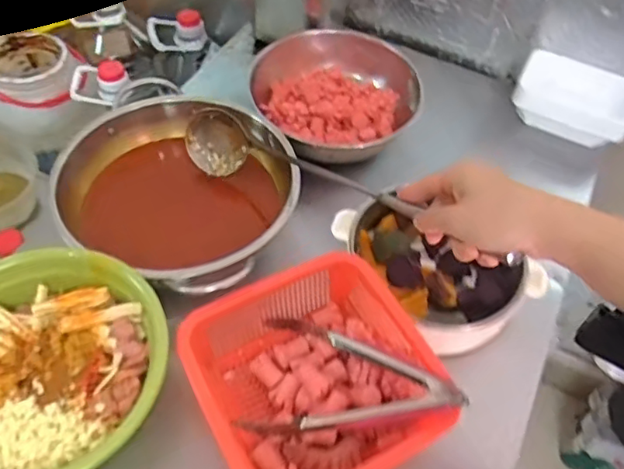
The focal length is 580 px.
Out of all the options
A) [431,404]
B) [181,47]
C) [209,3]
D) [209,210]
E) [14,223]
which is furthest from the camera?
[209,3]

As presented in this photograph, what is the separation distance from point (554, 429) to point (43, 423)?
1211mm

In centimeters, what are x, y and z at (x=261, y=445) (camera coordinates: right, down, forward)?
(-4.8, 20.0, 55.3)

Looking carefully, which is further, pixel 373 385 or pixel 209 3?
pixel 209 3

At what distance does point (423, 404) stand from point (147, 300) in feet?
0.907

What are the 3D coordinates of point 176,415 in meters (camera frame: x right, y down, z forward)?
(-0.126, 0.168, 0.545)

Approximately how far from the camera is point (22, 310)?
0.584 meters

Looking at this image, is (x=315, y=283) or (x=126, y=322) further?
(x=315, y=283)

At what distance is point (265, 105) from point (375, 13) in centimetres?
28.7

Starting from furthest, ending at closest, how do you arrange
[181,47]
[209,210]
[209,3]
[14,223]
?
[209,3]
[181,47]
[14,223]
[209,210]

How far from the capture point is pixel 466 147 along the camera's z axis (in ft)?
3.129

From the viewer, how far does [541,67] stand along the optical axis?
808mm

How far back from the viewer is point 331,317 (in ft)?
2.069

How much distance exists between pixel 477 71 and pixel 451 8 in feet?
0.369

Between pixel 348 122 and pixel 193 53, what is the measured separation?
415 mm

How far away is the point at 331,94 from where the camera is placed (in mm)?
827

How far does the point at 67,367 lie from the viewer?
542mm

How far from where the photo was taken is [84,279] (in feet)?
1.961

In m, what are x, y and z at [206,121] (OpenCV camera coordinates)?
(-0.129, -0.138, 0.712)

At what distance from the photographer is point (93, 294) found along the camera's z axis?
0.575 metres

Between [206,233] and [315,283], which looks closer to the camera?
[315,283]

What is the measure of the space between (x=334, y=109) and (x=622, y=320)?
0.491 m

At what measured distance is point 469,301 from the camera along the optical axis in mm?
667
